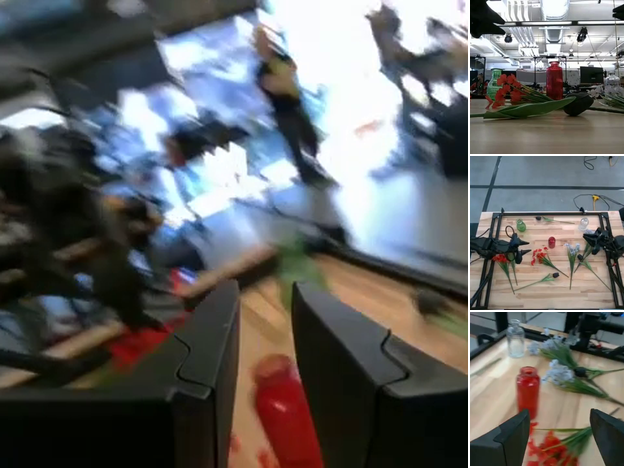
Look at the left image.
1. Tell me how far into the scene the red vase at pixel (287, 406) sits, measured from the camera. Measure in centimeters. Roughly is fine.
The z-distance from the camera to the red vase at pixel (287, 406) is 31 centimeters.
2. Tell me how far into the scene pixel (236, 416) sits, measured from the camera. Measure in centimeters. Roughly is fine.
The z-distance from the camera to pixel (236, 416) is 41 centimeters.
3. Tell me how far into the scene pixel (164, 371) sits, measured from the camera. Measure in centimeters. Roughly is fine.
The z-distance from the camera to pixel (164, 371) is 6 centimeters.
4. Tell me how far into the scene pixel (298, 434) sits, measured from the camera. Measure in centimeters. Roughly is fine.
The z-distance from the camera to pixel (298, 434) is 32 centimeters.
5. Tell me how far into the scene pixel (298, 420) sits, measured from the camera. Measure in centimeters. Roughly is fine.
The z-distance from the camera to pixel (298, 420) is 32 centimeters.
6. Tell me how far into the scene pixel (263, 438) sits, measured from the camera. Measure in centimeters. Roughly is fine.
The z-distance from the camera to pixel (263, 438) is 38 centimeters.
